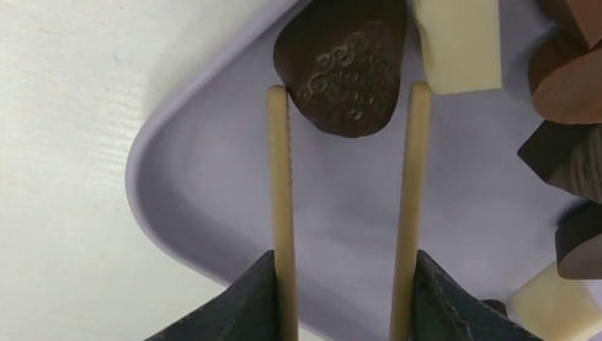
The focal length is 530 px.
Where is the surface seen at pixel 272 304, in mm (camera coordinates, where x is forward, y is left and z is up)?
(119, 6, -30)

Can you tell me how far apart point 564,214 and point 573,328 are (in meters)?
0.041

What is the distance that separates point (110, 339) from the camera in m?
0.196

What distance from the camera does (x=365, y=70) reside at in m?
0.113

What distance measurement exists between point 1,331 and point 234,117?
0.121 meters

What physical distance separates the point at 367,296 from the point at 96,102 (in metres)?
0.110

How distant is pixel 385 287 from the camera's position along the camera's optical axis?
18.7cm

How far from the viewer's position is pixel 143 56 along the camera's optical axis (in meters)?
0.127

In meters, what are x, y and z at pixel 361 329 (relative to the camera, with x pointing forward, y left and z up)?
(0.199, -0.023, -0.061)

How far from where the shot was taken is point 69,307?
182 mm

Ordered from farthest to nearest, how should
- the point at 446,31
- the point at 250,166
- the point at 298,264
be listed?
the point at 298,264
the point at 250,166
the point at 446,31

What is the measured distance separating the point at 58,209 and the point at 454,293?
11.1 cm

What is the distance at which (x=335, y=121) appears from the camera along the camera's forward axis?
0.392 ft

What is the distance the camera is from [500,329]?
0.280 ft

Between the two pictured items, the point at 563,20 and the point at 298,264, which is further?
the point at 298,264

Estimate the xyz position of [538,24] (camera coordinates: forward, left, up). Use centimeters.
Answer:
(12.5, -5.7, 3.5)

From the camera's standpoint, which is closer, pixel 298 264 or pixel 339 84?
pixel 339 84

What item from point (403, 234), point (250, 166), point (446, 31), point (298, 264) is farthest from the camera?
point (298, 264)

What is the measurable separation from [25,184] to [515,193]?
0.141 m

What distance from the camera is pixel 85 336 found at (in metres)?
0.193

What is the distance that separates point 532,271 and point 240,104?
0.125m

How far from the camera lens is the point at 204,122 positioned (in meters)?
0.137
